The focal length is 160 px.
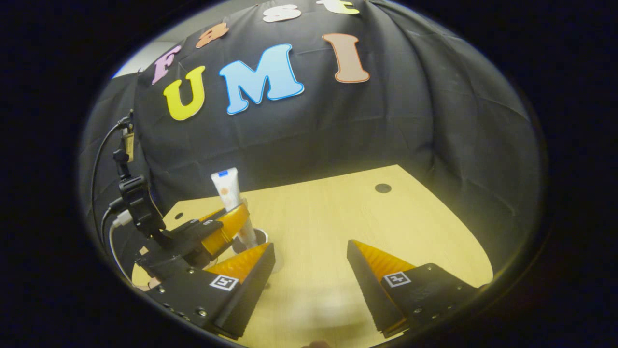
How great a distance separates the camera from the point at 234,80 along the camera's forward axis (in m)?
0.498

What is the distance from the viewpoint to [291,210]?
465 mm

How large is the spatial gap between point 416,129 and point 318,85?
476 mm

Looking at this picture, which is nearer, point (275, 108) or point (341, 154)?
point (275, 108)

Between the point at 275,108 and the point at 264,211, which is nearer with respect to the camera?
the point at 264,211

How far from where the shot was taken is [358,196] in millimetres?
464

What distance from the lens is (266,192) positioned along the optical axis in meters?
0.592

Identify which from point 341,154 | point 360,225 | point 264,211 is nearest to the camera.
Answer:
point 360,225

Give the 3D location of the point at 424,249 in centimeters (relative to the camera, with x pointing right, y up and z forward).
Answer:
(24.7, -17.3, 22.9)

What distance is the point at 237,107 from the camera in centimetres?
56.4

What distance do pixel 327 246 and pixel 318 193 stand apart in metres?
0.237

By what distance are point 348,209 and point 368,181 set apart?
0.175 m

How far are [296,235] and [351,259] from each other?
257 millimetres

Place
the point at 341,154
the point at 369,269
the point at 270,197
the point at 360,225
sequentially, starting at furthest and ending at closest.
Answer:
the point at 341,154, the point at 270,197, the point at 360,225, the point at 369,269

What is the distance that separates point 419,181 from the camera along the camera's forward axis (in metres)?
0.657

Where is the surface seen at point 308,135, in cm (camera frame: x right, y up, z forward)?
(-0.5, 20.4, 62.4)

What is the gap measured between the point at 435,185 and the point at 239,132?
973 millimetres

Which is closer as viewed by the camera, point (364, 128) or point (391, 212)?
point (391, 212)

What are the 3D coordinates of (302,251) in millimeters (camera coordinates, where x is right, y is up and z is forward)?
(-16, -186, 314)

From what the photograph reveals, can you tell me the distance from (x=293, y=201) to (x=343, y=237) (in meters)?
0.227

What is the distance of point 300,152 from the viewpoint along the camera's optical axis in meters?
0.666

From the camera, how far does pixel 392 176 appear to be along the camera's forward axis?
524 millimetres

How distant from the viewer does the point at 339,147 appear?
0.644m
